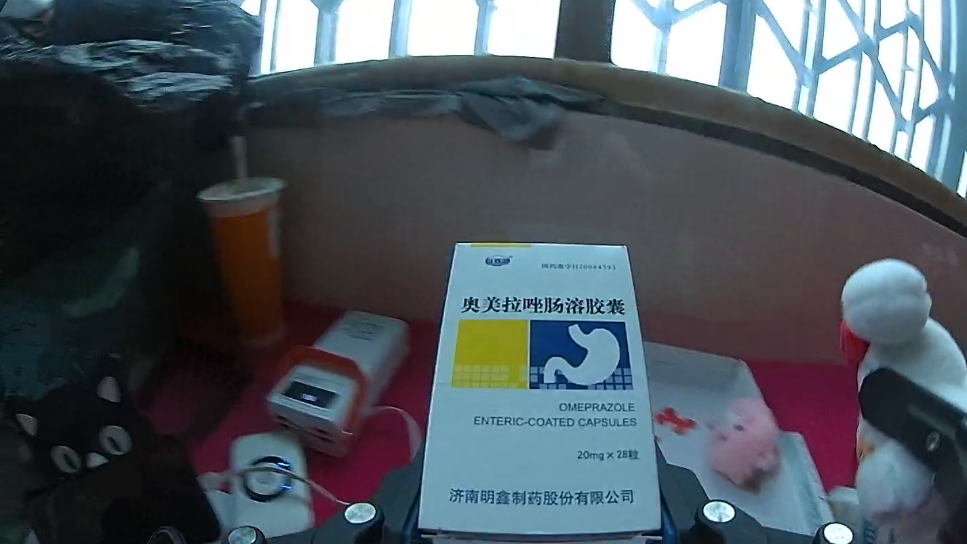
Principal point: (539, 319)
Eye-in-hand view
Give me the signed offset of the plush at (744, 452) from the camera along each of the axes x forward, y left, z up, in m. (0.282, -0.158, -0.099)
